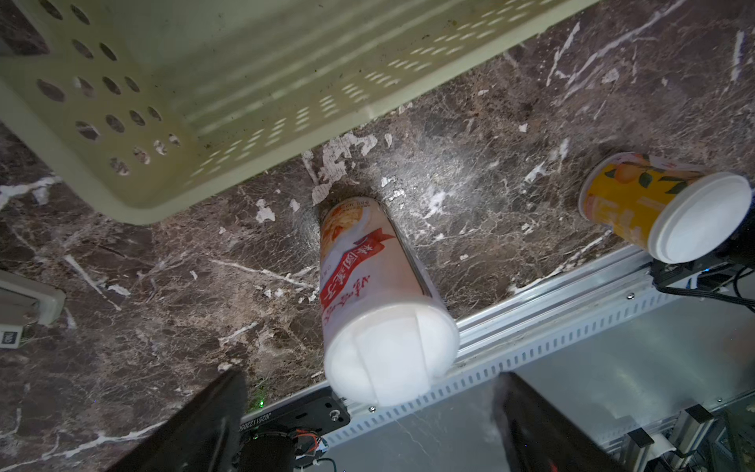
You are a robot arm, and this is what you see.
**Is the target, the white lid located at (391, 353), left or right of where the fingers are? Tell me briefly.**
From what I can see, right.

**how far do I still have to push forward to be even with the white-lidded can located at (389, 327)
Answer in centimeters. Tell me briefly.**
2.3 cm or so.

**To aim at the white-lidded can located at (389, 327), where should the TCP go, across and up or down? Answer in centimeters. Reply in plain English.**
0.9 cm right and 0.4 cm up to line up with the white-lidded can located at (389, 327).

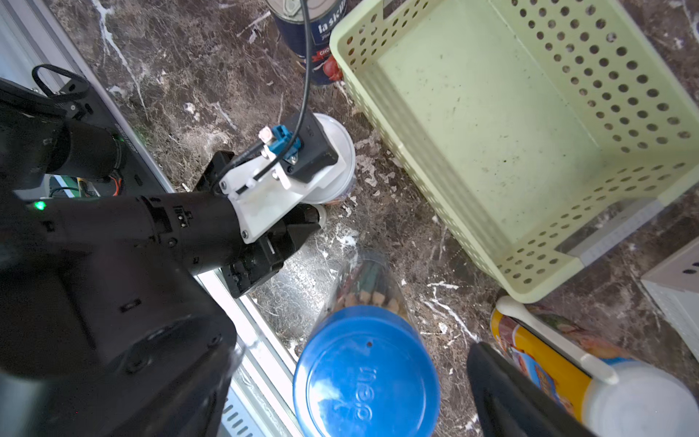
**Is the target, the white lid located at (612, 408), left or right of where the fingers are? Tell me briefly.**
From what I can see, right.

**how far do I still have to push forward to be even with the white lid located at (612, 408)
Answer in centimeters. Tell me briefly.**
3.1 cm or so.

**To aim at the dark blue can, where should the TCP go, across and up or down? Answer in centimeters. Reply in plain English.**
2.8 cm left and 10.6 cm up to line up with the dark blue can.

